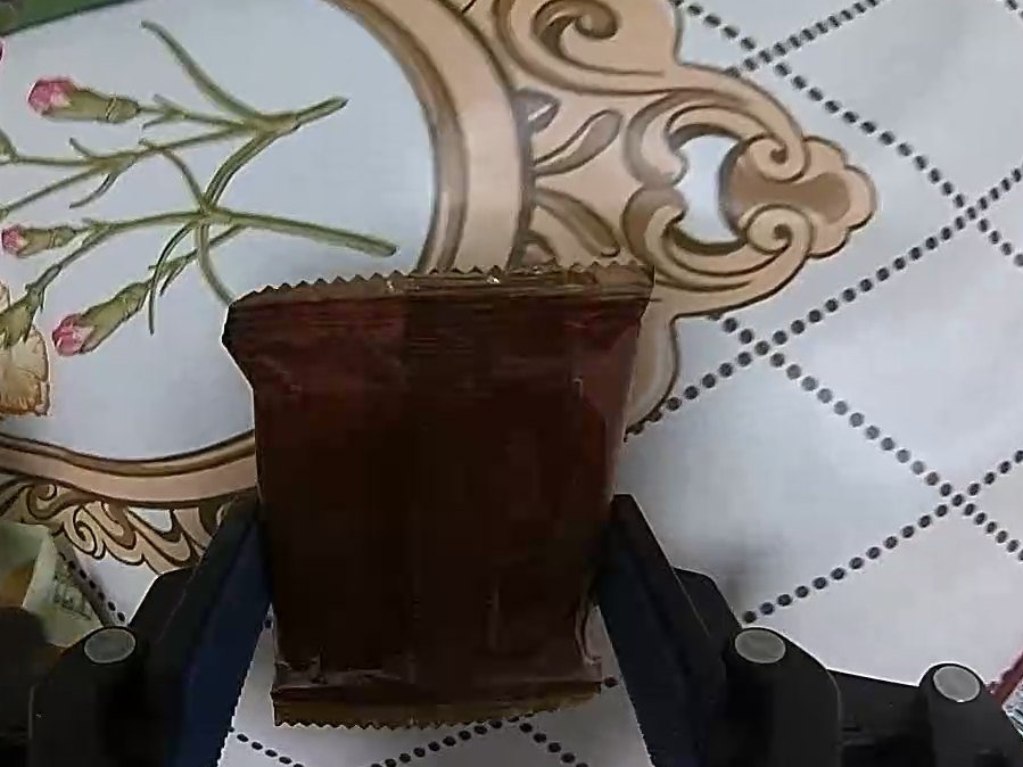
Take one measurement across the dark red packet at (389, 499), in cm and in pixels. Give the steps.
Actual span ≈ 5.5 cm
Opposite edges: (263, 505), (609, 491)
Span in the image = √((609 - 263)² + (505 - 491)²) = 346 px
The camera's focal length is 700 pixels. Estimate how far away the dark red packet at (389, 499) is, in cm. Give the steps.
Depth = focal length × actual span / span in the image = 700 × 5.5 / 346 = 11.1 cm
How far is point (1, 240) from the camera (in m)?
0.18
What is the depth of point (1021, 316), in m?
0.12
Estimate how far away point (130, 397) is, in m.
0.17
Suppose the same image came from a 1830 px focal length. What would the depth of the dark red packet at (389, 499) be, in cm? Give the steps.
Depth = focal length × actual span / span in the image = 1830 × 5.5 / 346 = 29.1 cm
